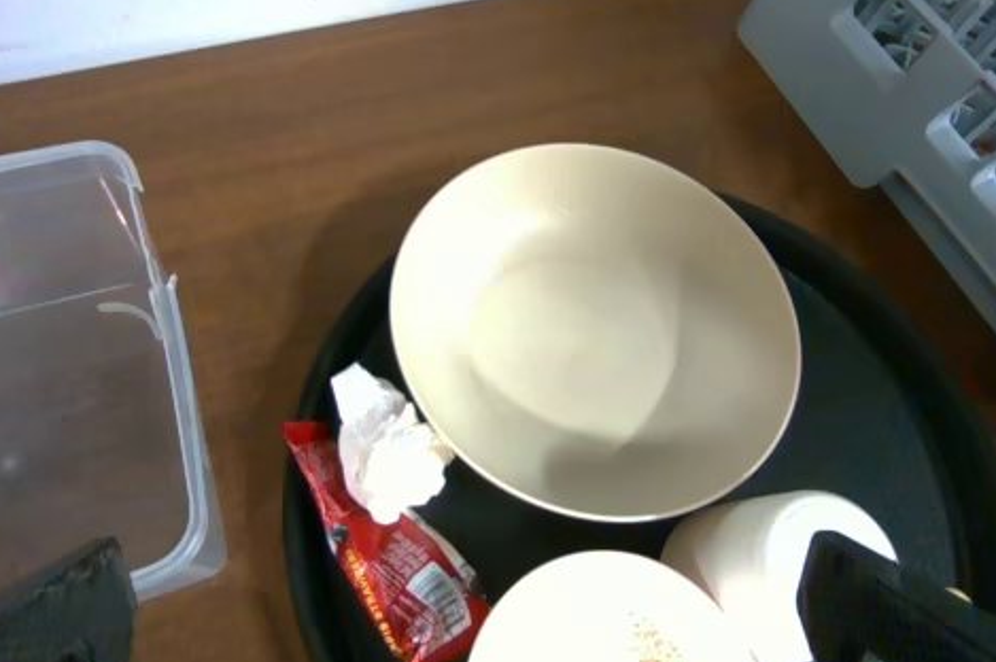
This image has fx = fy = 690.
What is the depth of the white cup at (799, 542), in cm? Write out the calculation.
Physical size ≈ 6.5 cm
Endpoints: (725, 610), (846, 501)
Size in the image = √((846 - 725)² + (610 - 501)²) = 163 px
Distance = focal length · physical size / size in the image = 690 · 6.5 / 163 = 27.5 cm
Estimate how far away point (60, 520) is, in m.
0.31
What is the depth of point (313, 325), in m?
0.37
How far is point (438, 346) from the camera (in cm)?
34.6
